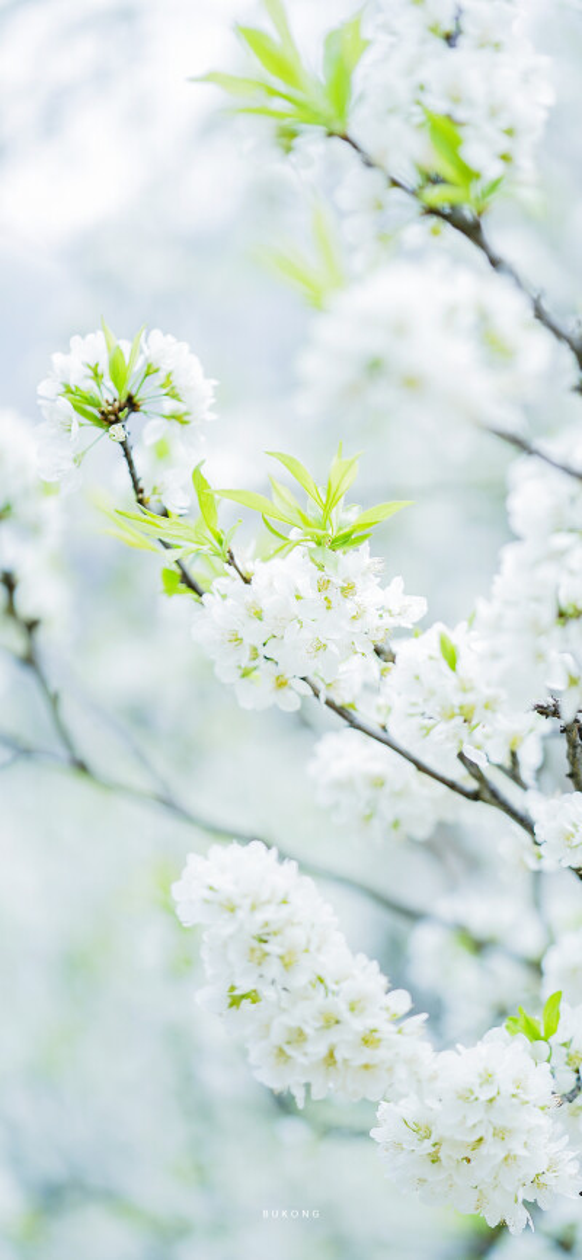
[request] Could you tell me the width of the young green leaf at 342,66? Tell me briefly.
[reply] Best guess: 1.4 cm.
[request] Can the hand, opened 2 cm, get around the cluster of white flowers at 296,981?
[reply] No
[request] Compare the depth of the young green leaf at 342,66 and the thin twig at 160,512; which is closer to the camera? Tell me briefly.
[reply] Going with the thin twig.
